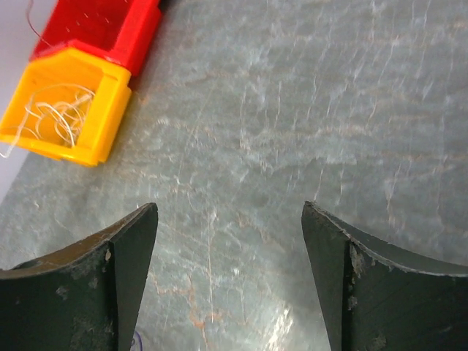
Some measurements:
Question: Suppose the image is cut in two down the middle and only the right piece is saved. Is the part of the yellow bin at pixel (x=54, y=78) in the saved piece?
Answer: no

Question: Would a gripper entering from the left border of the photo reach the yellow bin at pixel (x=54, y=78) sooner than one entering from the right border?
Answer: yes

